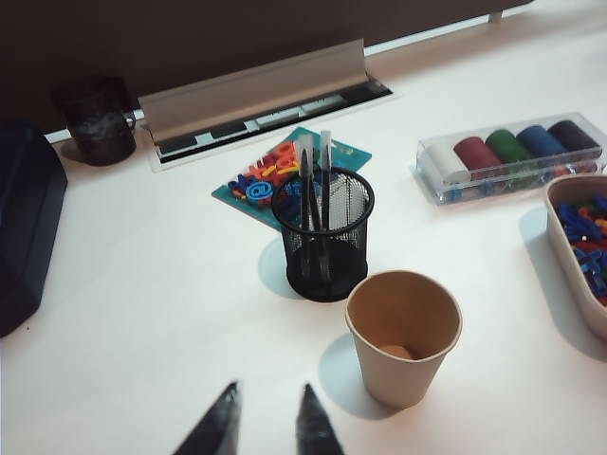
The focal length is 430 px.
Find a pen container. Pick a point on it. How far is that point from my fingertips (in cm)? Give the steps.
Where the fingertips would meet: pixel (269, 401), depth: about 9.5 cm
Pen container: pixel (322, 238), depth: about 34.9 cm
Ahead = object depth - fingertip depth = 34.9 - 9.5 = 25.4 cm
Right of the fingertips: about 1.8 cm
Down from the fingertips: about -3.0 cm
Total distance = sqrt(ahead^2 + right^2 + down^2) = sqrt(25.4^2 + 1.8^2 + (-3.0)^2) = 25.6 cm
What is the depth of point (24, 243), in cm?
42.6
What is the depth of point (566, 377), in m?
0.34
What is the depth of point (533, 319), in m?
0.38
